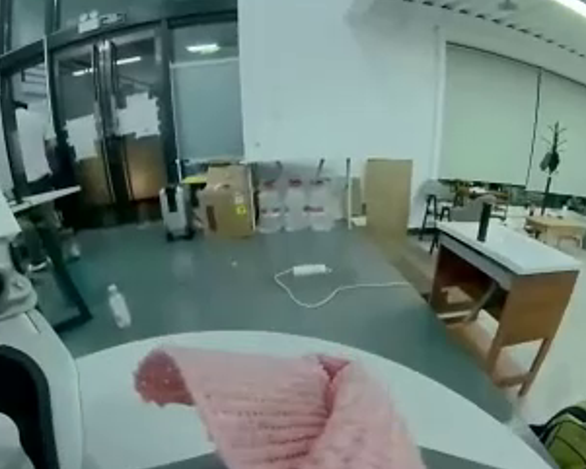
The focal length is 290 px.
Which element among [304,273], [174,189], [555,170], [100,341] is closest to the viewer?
[100,341]

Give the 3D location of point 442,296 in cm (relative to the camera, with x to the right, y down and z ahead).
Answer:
(91.3, 36.2, 162.2)

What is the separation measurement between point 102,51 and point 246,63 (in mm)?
1866

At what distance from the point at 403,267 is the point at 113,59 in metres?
4.078

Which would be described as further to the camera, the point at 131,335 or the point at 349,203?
the point at 349,203

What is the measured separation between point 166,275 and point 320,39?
2.914 metres

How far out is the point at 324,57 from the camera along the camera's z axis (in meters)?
3.133

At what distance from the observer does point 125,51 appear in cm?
321.1

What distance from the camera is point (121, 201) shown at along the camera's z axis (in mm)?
3672

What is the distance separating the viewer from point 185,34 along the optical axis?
3.215 meters

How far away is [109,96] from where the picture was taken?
10.890ft

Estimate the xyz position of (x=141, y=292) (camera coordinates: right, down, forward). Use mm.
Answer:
(-1111, 394, 2014)

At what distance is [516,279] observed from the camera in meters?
0.904

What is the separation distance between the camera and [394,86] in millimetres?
3273

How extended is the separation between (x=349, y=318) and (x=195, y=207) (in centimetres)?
225.9

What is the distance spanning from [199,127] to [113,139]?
1.117 meters

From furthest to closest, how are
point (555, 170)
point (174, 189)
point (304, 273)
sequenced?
point (555, 170) → point (174, 189) → point (304, 273)

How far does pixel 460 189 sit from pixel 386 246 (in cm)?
152.9

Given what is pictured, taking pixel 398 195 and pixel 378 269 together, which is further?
pixel 398 195

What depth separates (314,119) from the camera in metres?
3.309

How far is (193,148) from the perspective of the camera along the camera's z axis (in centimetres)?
355.2

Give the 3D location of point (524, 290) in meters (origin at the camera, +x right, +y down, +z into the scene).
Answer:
(0.889, 0.189, 0.918)
